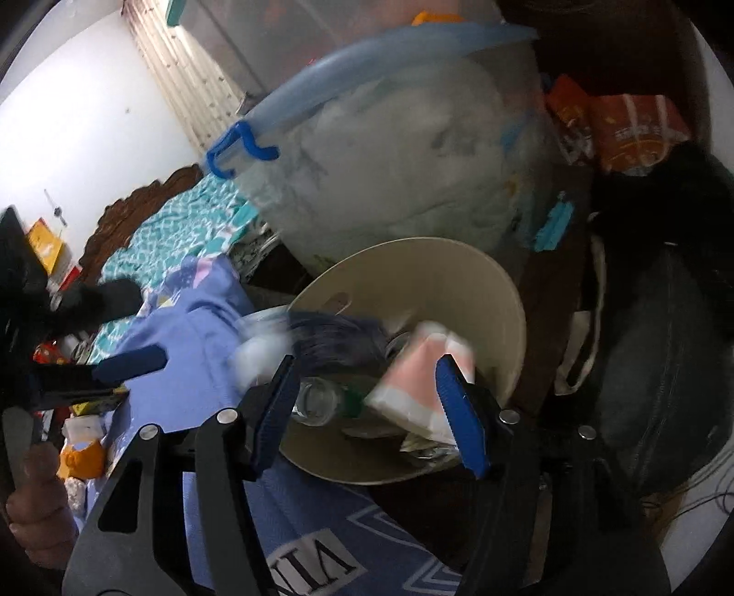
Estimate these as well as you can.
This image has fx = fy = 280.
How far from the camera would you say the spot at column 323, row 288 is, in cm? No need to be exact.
Around 29 centimetres.

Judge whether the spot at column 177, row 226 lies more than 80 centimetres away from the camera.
yes

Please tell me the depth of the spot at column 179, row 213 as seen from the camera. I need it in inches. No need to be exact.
I'd estimate 64 inches.

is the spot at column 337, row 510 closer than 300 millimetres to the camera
yes

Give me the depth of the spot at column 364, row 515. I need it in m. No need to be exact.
I'd say 0.14 metres.

